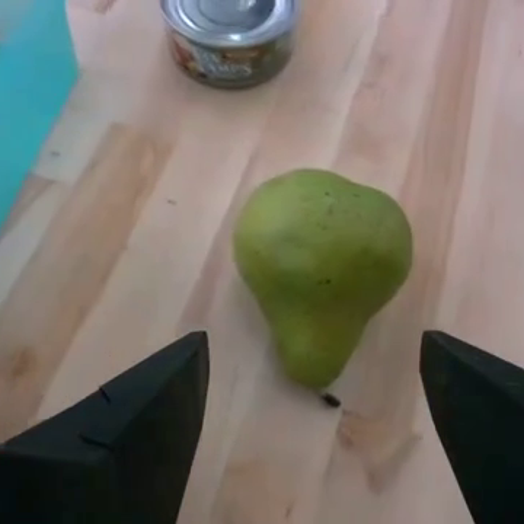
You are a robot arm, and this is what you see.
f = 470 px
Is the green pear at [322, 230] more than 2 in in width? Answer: Yes
